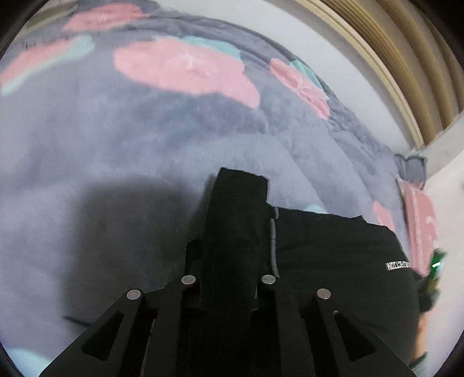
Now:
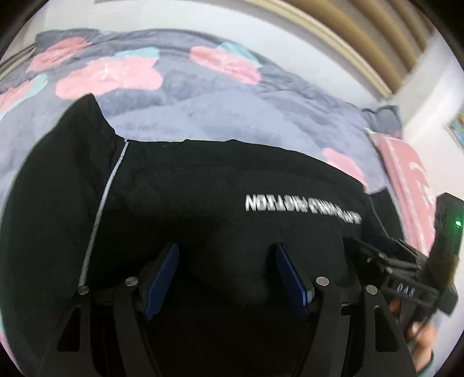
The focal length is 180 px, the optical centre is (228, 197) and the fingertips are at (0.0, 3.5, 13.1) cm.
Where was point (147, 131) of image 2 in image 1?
[265, 171]
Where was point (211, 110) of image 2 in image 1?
[312, 155]
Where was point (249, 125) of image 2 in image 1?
[341, 182]
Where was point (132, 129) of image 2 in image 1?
[252, 166]
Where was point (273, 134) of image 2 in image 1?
[354, 193]
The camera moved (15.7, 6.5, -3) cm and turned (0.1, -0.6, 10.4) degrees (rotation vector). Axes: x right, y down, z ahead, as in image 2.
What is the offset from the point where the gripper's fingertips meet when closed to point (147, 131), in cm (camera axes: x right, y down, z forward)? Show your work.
In image 1: (265, 171)
Lens distortion: too large to triangulate
Depth by eye ≈ 22.8 cm
Right of the camera ≈ -11.7 cm
Down from the camera ≈ -9.5 cm
From the fingertips = (right, down, depth) - fingertips = (-11.7, -9.5, 22.8) - (0.0, 3.5, 13.1) = (-11.7, -13.0, 9.7) cm
Between the fingers? no
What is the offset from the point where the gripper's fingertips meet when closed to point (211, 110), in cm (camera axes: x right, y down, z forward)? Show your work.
In image 1: (312, 155)
Lens distortion: too large to triangulate
Depth by eye ≈ 30.4 cm
Right of the camera ≈ -3.1 cm
Down from the camera ≈ -16.2 cm
From the fingertips = (right, down, depth) - fingertips = (-3.1, -16.2, 30.4) - (0.0, 3.5, 13.1) = (-3.1, -19.7, 17.3) cm
Between the fingers? no
